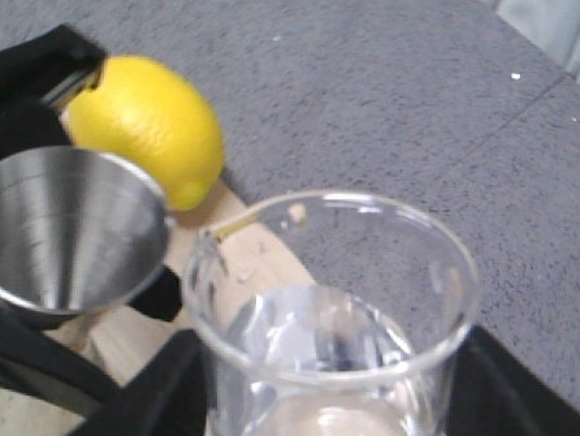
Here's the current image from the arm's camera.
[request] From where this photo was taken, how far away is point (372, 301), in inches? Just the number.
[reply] 5.7
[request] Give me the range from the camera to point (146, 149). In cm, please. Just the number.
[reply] 28.6
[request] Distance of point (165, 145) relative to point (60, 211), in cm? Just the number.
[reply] 12.5
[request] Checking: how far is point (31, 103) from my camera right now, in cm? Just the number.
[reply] 18.2
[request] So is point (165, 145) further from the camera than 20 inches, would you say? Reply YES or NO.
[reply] NO.
